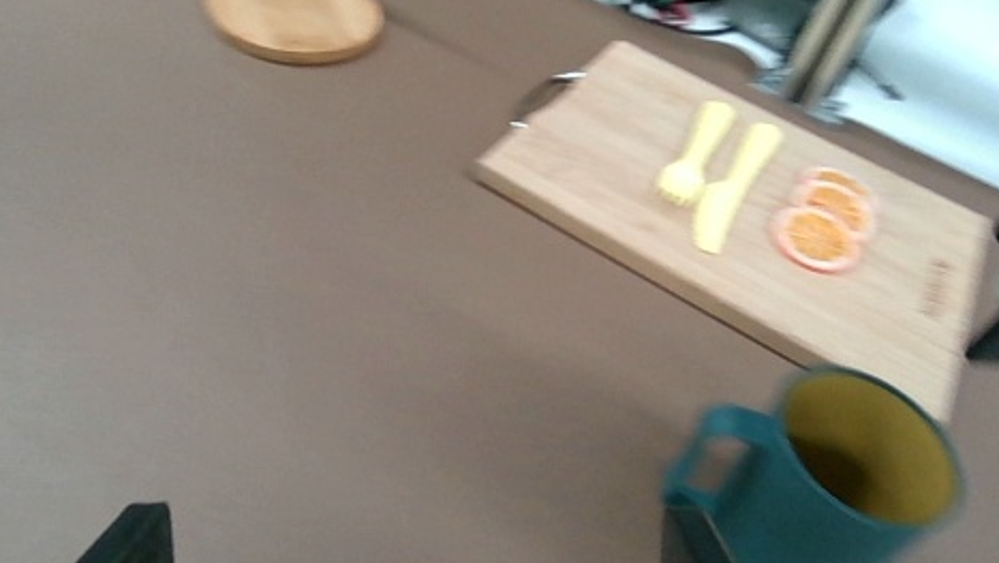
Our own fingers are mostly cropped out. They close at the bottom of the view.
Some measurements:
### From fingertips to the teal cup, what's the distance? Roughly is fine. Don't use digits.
Thirty-two centimetres.

